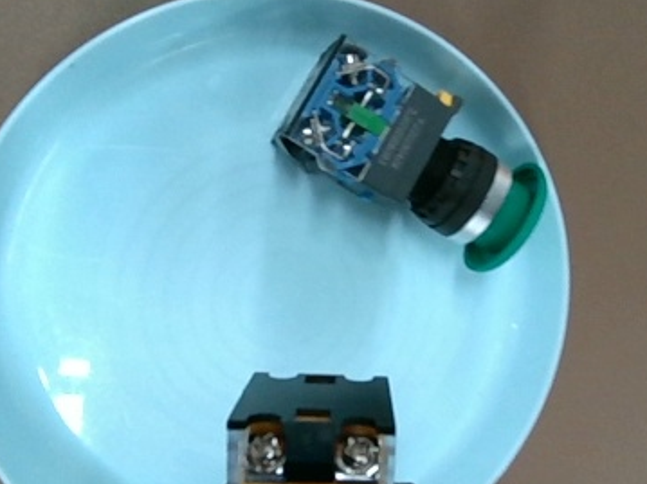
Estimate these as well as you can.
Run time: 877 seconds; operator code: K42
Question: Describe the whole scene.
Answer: A light blue plate sits on a brown surface. Near its upper right is a push-button switch with a green round head, a black collar and a blue and grey body. At the bottom edge is part of a black block with two metal screws.

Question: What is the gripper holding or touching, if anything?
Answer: Can't tell; no gripper fingers are visible

Question: Find the distance between the spot at column 222, row 191 and the camera. Report lengths in cm. Digits only.
Answer: 21.5

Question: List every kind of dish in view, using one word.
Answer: Plate

Question: I'd like the distance from the camera to the spot at column 501, row 249. Report lengths in cm. Digits only.
Answer: 20.6

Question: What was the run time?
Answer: 877 seconds

